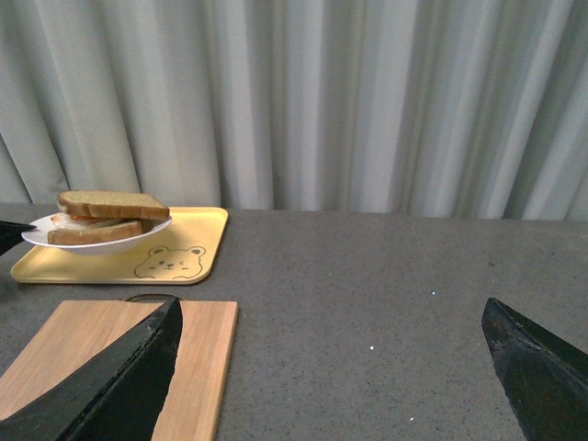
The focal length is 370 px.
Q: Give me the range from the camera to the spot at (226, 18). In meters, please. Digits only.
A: 0.595
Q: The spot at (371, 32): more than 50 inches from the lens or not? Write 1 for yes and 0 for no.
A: 0
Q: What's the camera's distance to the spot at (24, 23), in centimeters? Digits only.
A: 60.8
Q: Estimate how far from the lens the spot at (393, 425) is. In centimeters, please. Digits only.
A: 35.8
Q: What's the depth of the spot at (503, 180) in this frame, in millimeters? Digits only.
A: 705
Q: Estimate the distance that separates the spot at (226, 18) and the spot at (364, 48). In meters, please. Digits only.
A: 0.237
